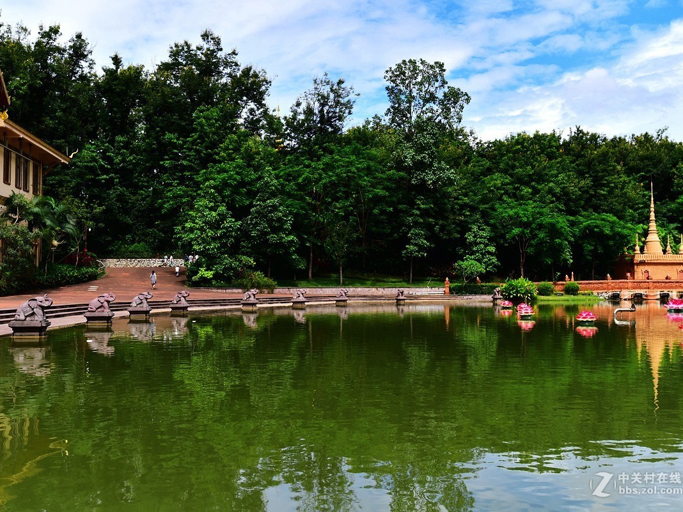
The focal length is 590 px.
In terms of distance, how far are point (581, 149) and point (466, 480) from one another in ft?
217

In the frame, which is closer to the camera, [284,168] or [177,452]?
[177,452]

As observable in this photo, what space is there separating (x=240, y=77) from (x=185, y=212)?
17022 mm

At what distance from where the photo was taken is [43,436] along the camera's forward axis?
7.21 metres

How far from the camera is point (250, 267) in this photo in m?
42.0

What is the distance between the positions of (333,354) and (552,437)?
763cm

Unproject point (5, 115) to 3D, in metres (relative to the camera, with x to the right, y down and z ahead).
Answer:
(-18.15, -7.60, 31.76)

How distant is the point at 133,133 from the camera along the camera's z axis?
53117 mm

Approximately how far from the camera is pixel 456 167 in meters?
58.2

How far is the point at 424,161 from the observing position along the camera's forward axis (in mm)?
49069

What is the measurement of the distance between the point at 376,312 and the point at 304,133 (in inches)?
1029

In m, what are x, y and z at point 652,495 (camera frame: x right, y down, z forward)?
(2.99, 2.30, 5.68)

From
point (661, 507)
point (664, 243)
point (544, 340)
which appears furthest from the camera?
point (664, 243)

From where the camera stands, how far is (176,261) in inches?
1942

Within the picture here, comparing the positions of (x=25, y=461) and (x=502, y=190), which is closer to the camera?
(x=25, y=461)

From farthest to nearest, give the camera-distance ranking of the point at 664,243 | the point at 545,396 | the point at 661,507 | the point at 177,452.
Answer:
the point at 664,243, the point at 545,396, the point at 177,452, the point at 661,507

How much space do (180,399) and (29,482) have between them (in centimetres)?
370

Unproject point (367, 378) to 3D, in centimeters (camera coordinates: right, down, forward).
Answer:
(50, 234, 1133)

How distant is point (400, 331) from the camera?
66.7 ft

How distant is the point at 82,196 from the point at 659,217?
57.0m

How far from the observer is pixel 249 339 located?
1777 cm

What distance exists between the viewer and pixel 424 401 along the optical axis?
935cm

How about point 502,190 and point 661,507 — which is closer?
point 661,507
